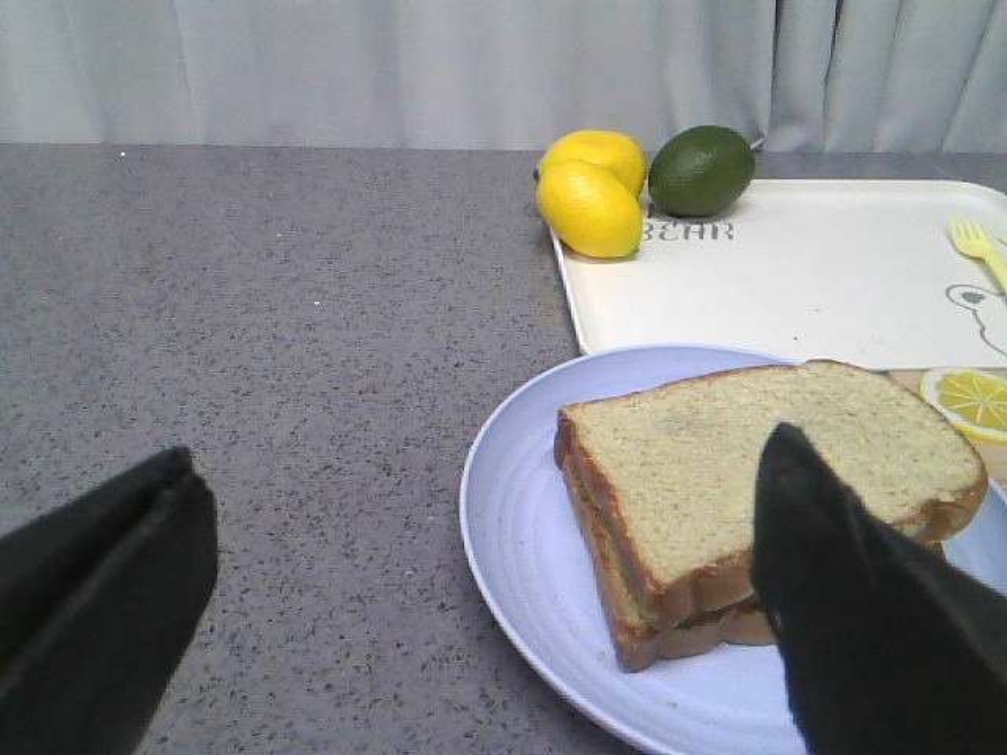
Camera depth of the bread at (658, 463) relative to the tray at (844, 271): closer.
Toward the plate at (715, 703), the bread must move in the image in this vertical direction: down.
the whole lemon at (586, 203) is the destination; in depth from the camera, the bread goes farther
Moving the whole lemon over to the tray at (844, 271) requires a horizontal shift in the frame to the right.
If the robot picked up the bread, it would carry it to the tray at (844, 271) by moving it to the right in the frame.
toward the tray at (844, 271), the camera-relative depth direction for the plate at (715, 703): farther
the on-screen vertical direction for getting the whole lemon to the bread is down
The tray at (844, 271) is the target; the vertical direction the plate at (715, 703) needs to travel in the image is up.
